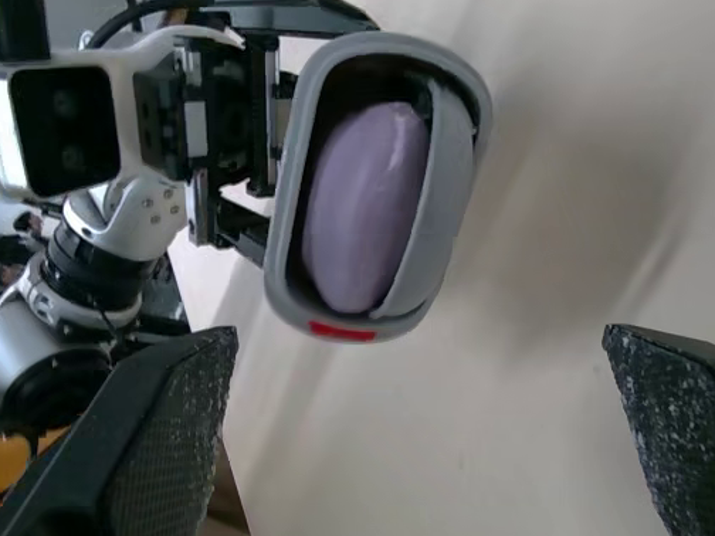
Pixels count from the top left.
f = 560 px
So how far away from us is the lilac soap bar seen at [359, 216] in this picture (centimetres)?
Maybe 11.8 cm.

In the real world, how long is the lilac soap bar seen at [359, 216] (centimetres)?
Estimated 4.7 cm.

